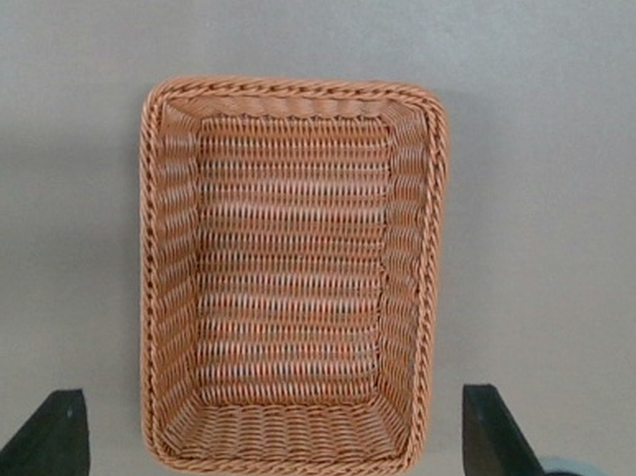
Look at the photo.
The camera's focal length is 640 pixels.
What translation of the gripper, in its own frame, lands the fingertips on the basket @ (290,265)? left 1.1 cm, down 7.6 cm and forward 40.2 cm
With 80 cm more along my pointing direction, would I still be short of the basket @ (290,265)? no
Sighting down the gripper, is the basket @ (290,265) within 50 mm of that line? no
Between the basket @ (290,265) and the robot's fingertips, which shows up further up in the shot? the basket @ (290,265)
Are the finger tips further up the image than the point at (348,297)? no
